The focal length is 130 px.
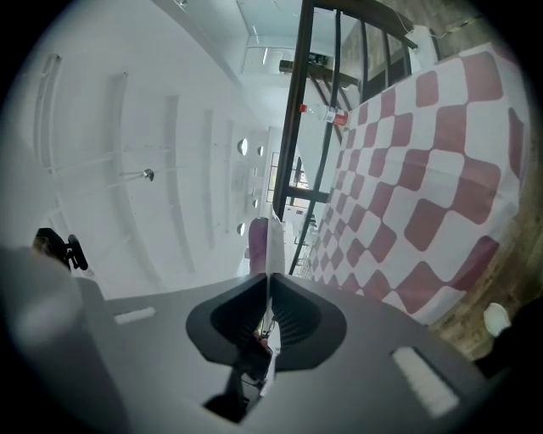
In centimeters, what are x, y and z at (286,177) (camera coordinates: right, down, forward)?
(7.8, -20.3, 69.4)

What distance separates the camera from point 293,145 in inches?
24.41

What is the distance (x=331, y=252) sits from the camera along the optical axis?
0.53 meters

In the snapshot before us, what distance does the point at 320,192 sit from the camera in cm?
74.1

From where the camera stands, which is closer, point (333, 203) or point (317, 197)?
point (333, 203)

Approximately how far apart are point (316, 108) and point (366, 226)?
49.1 centimetres

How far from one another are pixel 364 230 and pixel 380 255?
3.99 inches

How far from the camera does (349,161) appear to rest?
46.8 cm

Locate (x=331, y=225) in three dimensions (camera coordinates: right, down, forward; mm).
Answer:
(282, 56, 583)

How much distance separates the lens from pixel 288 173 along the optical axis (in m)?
0.69

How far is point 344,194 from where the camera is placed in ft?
1.64

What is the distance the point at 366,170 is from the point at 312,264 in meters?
0.58

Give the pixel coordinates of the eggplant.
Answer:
[255,245]

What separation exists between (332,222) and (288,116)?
0.57 metres

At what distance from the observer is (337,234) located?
1.665 feet

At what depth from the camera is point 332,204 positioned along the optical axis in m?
0.61

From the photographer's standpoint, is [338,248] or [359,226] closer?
[359,226]
